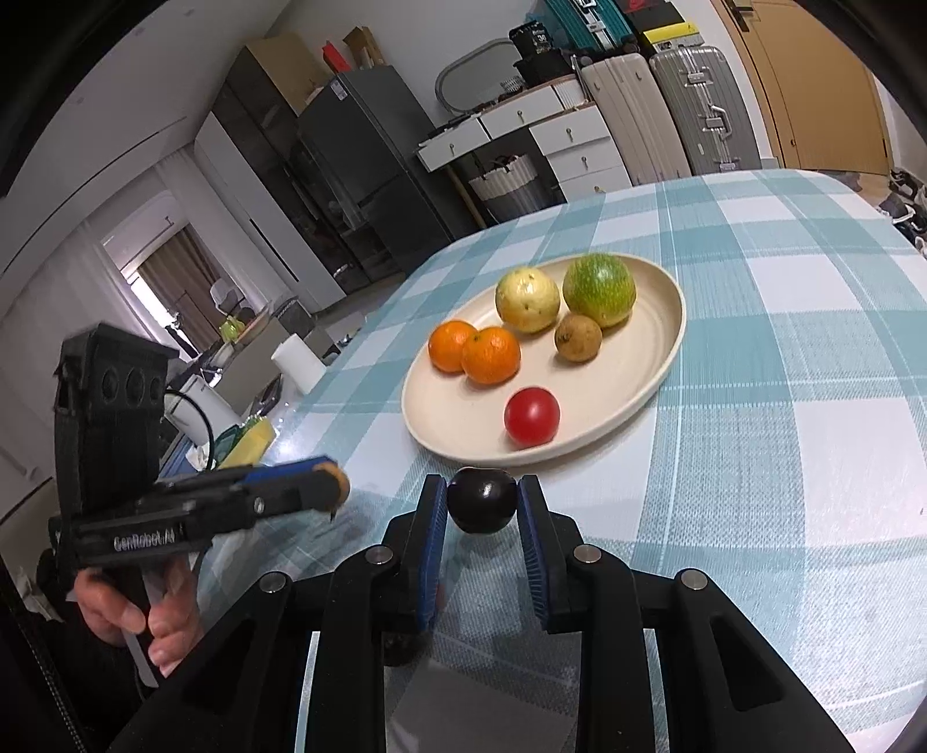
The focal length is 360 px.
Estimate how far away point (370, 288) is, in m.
2.71
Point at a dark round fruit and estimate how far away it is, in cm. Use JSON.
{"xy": [481, 495], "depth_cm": 11.8}
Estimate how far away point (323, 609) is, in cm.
6.4
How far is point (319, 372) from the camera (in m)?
0.66
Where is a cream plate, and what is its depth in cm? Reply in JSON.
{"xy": [452, 416], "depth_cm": 24.0}
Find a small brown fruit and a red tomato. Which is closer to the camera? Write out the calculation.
Small brown fruit: at (577, 336), depth ≈ 19.6 cm
Red tomato: at (532, 411), depth ≈ 17.2 cm
Compare the depths: 17.2 < 19.6
Answer: red tomato
